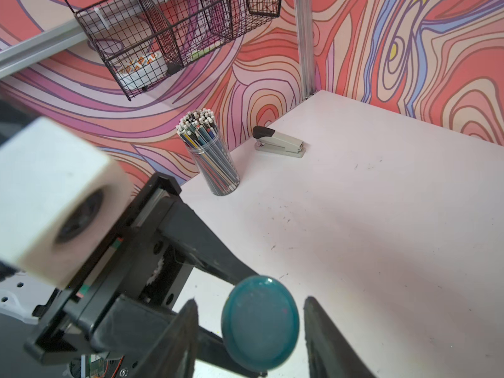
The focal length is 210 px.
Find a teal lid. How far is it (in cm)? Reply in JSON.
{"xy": [259, 318], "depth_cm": 8.8}
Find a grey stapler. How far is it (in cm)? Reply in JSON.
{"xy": [274, 142], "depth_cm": 57.1}
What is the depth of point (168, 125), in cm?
59.8
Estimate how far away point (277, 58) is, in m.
0.67
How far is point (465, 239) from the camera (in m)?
0.33
